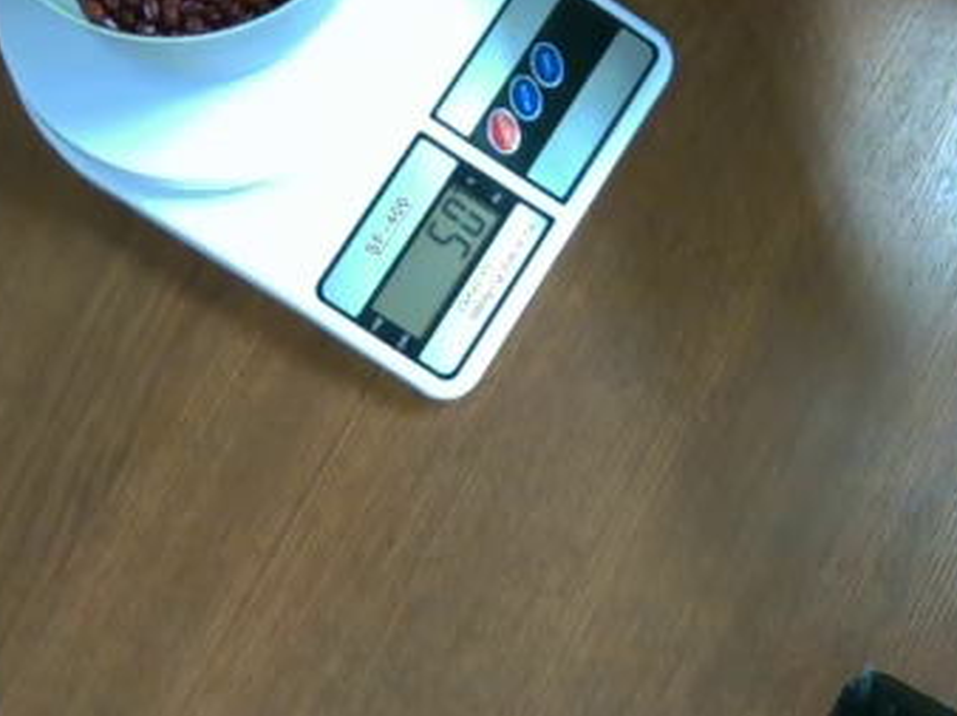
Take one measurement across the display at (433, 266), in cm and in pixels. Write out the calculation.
Physical span ~ 5.1 cm
Opposite edges: (397, 323), (477, 199)
Apparent span = sqrt((477 - 397)**2 + (323 - 199)**2) = 148 px
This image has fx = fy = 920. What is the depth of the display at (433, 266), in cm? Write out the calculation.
Depth = focal length * physical span / apparent span = 920 * 5.1 / 148 = 31.7 cm
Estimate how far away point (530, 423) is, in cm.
32.3
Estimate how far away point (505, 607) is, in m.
0.314
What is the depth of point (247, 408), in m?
0.325
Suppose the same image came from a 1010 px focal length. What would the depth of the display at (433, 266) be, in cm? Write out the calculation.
Depth = focal length * physical span / apparent span = 1010 * 5.1 / 148 = 34.8 cm
